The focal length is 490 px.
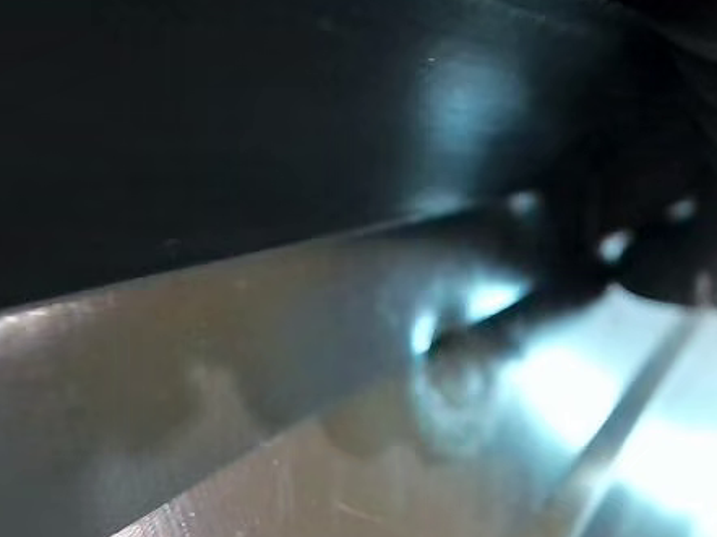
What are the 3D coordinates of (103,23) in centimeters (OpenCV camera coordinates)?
(-2.9, -2.8, 6.7)

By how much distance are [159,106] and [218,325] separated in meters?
0.04

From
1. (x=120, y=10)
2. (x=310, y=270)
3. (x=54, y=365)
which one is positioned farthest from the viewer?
(x=310, y=270)

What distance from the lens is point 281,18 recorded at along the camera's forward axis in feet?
0.24

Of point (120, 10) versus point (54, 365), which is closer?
point (120, 10)

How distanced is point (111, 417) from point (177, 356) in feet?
0.05

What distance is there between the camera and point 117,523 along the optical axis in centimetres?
8.0

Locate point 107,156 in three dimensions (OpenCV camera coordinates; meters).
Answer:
(-0.036, -0.016, 0.082)

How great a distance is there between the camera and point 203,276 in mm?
105

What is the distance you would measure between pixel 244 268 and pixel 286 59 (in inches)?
1.83

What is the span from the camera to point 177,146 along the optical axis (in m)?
0.09

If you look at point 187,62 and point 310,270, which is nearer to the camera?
point 187,62

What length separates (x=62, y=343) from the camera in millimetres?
88

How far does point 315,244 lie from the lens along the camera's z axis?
0.12 metres

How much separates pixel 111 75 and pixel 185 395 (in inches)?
2.04

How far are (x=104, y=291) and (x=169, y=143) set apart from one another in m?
0.03

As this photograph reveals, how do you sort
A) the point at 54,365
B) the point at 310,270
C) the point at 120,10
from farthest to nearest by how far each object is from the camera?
the point at 310,270
the point at 54,365
the point at 120,10

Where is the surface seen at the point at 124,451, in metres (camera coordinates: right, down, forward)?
(-0.038, 0.031, 0.085)

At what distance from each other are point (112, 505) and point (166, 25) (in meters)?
0.07

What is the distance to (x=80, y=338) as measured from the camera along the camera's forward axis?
9.0cm

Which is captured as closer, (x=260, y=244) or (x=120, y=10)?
(x=120, y=10)

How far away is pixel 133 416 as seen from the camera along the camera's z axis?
0.288ft

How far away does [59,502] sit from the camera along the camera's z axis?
7.8 centimetres
